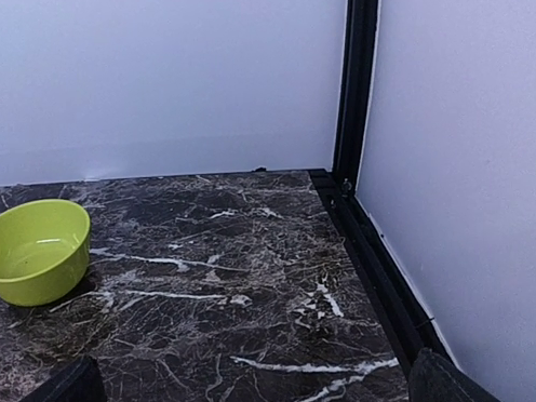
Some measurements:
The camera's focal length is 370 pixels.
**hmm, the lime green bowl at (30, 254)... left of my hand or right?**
left

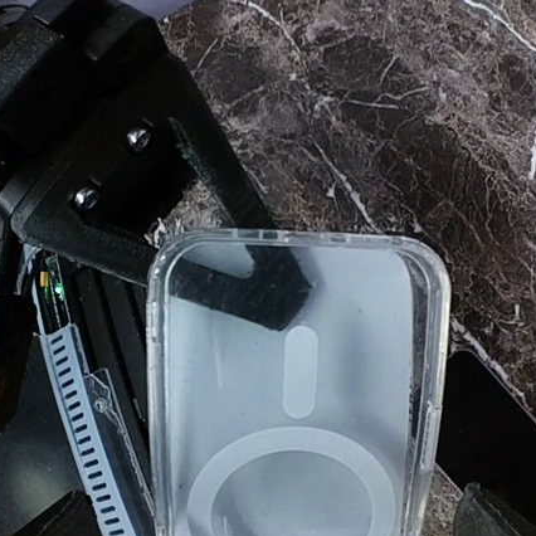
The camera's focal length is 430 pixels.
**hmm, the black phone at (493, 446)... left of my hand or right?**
right

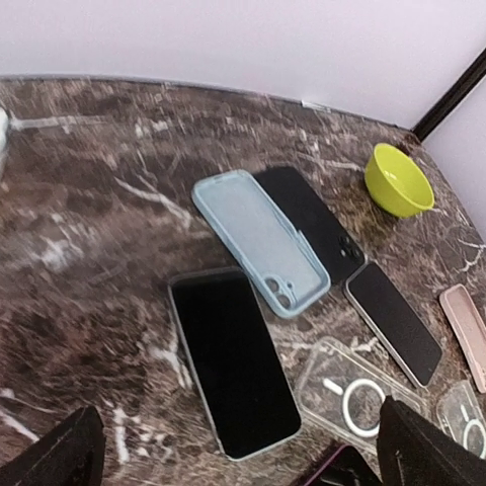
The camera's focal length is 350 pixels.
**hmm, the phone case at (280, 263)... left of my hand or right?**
right

